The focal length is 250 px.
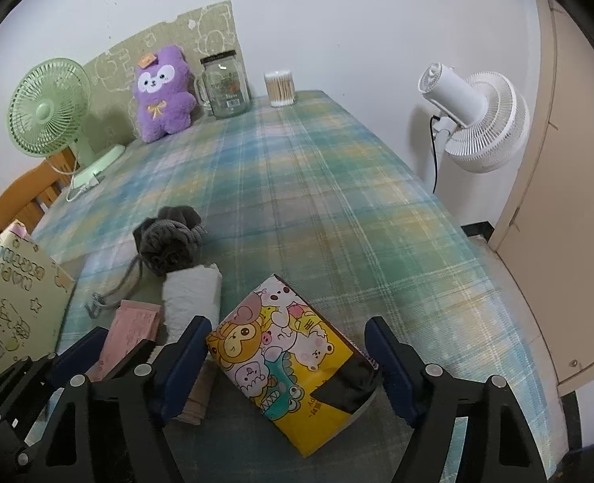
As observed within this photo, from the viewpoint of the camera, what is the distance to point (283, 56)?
45.7 centimetres

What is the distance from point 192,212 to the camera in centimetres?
18.5

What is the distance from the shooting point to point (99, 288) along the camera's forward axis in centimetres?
17.0

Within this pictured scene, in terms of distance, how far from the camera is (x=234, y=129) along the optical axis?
37.5 centimetres

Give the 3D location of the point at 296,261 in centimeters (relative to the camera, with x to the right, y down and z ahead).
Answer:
(0.0, 1.3, 16.4)

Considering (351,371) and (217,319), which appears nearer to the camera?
(351,371)

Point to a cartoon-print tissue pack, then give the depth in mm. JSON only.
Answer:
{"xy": [290, 360], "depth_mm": 90}

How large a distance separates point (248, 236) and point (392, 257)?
10.7 centimetres

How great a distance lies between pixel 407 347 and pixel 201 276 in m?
0.121

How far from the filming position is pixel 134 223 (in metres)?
0.230

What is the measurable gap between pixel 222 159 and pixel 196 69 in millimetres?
363

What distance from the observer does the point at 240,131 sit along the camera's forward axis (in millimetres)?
362

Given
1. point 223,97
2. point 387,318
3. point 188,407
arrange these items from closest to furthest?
point 188,407 < point 387,318 < point 223,97

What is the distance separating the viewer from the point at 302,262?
163mm

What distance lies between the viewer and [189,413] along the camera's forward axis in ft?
0.290

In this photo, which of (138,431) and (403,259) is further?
(403,259)

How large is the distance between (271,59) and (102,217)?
1.589 ft

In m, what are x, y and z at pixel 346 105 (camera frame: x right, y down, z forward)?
(0.131, -0.355, 0.564)
